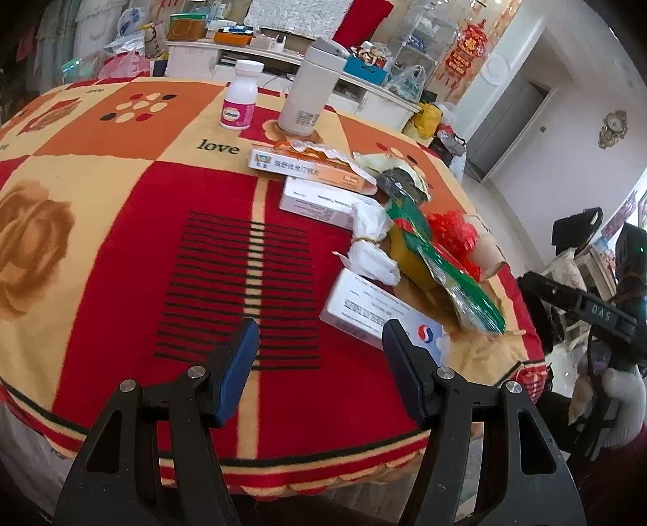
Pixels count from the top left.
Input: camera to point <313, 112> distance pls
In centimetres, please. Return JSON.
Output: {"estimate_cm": 34.4}
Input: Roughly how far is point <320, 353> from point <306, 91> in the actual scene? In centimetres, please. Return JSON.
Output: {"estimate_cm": 35.5}
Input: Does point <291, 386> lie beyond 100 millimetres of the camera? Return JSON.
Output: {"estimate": true}
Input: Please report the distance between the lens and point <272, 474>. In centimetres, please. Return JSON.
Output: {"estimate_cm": 11.2}
